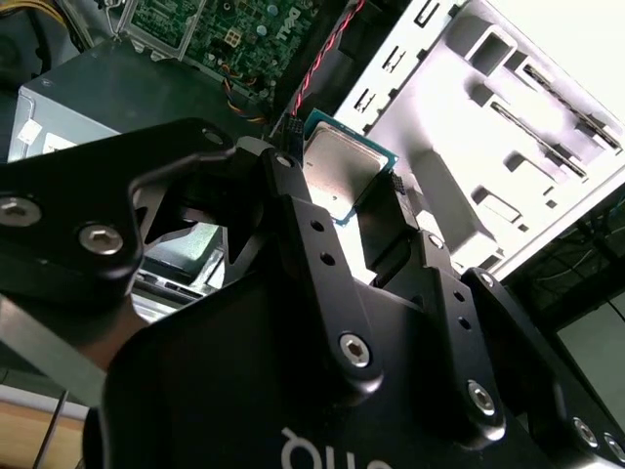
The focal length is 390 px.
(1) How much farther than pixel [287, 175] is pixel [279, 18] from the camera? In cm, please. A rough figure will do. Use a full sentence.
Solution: Pixel [279, 18] is more remote from the camera than pixel [287, 175] by 19 cm.
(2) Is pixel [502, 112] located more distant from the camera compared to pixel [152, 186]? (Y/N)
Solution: Y.
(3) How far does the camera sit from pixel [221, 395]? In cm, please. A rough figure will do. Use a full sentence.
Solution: From the viewpoint of this photo, pixel [221, 395] is 6 cm away.
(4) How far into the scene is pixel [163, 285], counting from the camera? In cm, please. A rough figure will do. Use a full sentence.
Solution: In camera coordinates, pixel [163, 285] has a depth of 27 cm.
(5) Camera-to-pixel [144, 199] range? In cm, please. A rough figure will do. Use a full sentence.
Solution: From the look of it, pixel [144, 199] is 9 cm from the camera.
